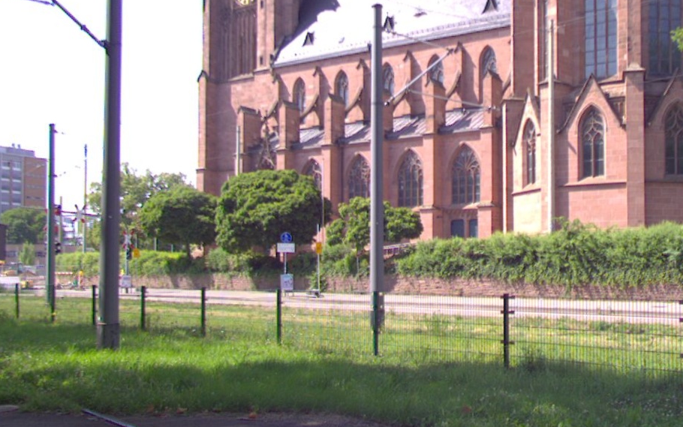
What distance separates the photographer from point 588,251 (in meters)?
32.6

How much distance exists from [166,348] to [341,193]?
164ft

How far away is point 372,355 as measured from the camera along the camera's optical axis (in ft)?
38.7

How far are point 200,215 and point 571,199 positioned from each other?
3040 centimetres

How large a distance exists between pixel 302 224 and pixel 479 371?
131 ft

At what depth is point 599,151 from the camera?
39754mm

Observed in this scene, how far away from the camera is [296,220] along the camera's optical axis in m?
48.7

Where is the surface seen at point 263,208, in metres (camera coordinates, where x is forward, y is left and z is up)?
(49.64, 4.88, 0.31)

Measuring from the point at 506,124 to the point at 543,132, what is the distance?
4555 mm

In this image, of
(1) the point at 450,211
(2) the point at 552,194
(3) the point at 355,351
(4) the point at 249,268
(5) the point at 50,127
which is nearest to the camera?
(3) the point at 355,351

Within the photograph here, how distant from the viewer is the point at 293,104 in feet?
241

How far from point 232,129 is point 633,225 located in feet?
166

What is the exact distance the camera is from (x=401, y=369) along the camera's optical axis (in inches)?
400

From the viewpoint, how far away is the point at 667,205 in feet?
124

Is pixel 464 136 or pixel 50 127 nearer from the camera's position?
pixel 50 127

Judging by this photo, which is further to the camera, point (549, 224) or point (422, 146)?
point (422, 146)

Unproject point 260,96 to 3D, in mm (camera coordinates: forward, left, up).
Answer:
(75882, 7578, 11068)

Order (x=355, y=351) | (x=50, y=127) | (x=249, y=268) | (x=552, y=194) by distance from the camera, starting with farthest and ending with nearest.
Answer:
(x=249, y=268) > (x=552, y=194) > (x=50, y=127) > (x=355, y=351)

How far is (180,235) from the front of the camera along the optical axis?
57.9 meters

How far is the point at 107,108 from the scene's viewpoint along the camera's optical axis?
13576mm

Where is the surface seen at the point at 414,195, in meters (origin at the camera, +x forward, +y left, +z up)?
(59.81, -5.96, 1.41)

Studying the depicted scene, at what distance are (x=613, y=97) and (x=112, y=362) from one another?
34.7m

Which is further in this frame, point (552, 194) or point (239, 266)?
point (239, 266)
